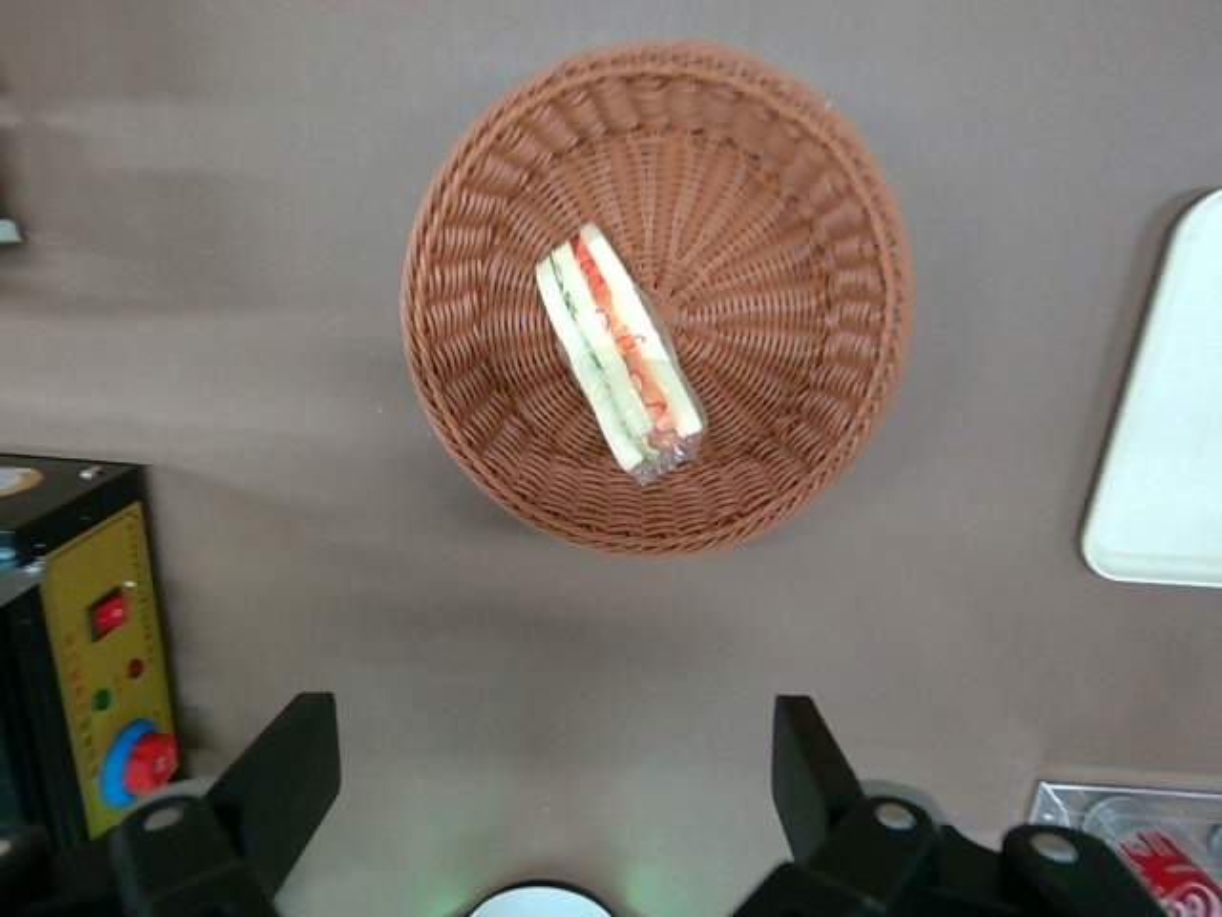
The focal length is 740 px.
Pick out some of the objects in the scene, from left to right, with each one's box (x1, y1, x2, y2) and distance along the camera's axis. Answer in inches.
black and yellow device: [0, 455, 178, 848]; 18.7 in
brown wicker basket: [401, 44, 911, 554]; 17.7 in
wrapped sandwich: [537, 225, 705, 483]; 15.4 in
clear plastic container: [1031, 783, 1222, 917]; 22.9 in
white plastic tray: [1083, 191, 1222, 586]; 20.3 in

